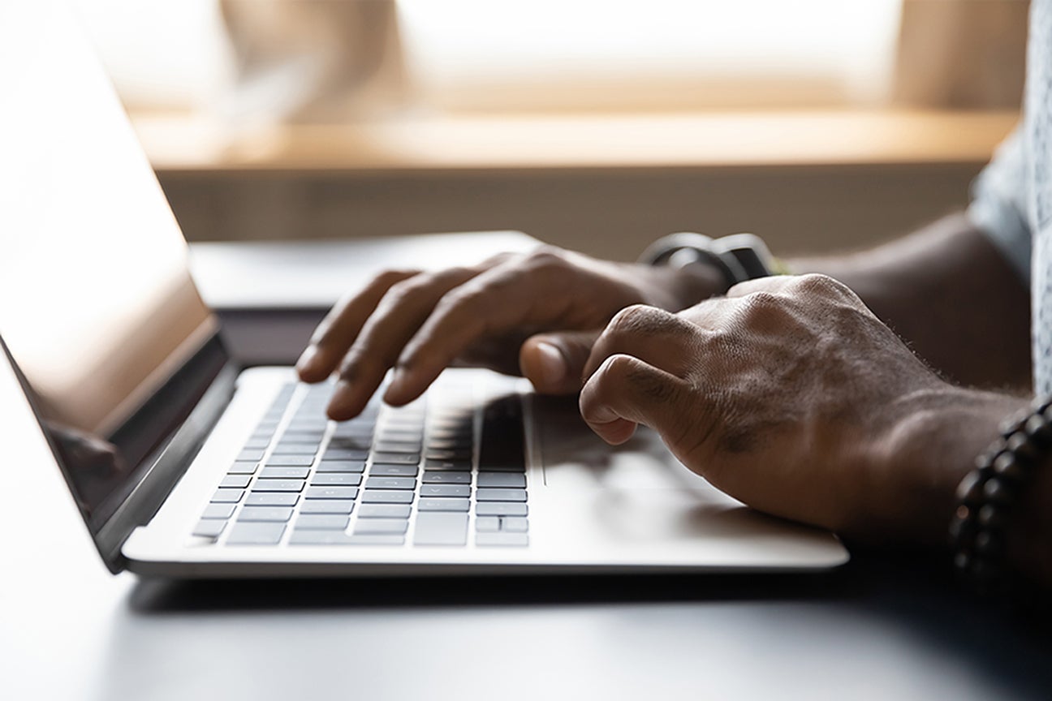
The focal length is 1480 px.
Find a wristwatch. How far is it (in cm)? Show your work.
Position in the image: (715, 253)
Opposite edges: (647, 247), (784, 266)
Size in pixels = sqrt((784 - 647)^2 + (266 - 247)^2) = 138 px
Actual size ≈ 5.9 cm
Distance = focal length * actual size / size in pixels = 1480 * 5.9 / 138 = 63.3 cm
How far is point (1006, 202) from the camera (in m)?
0.702
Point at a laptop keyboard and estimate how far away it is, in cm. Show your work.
Position in the image: (377, 476)
Opposite edges: (216, 488), (525, 466)
Size in pixels = sqrt((525 - 216)^2 + (488 - 466)^2) = 310 px
Actual size ≈ 10.0 cm
Distance = focal length * actual size / size in pixels = 1480 * 10.0 / 310 = 47.7 cm
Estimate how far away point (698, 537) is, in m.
0.435
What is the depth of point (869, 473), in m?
0.427
